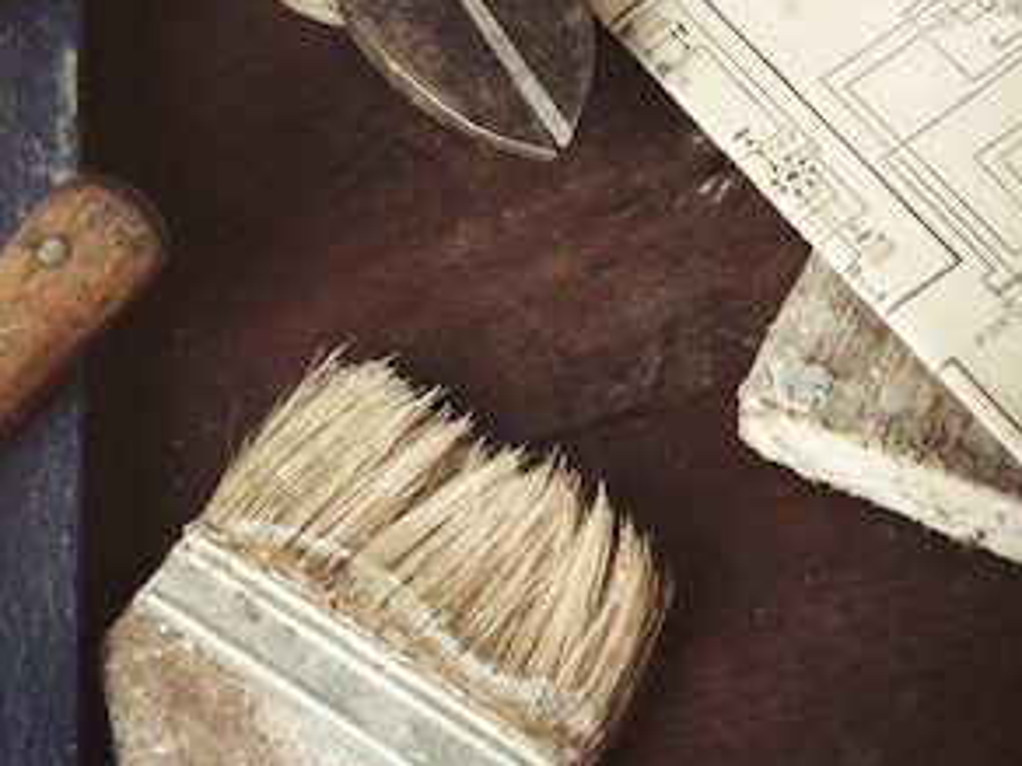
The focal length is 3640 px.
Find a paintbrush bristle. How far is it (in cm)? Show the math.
Position in the image: (449, 554)
Edge pixels: (257, 431), (642, 676)
Size in pixels = √((642 - 257)² + (676 - 431)²) = 456 px
Physical size ≈ 9.5 cm
Distance = focal length × physical size / size in pixels = 3640 × 9.5 / 456 = 75.8 cm
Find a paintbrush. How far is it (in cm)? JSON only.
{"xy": [355, 687], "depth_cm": 73.7}
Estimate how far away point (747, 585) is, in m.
0.78
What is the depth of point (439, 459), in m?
0.77
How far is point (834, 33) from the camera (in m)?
0.80
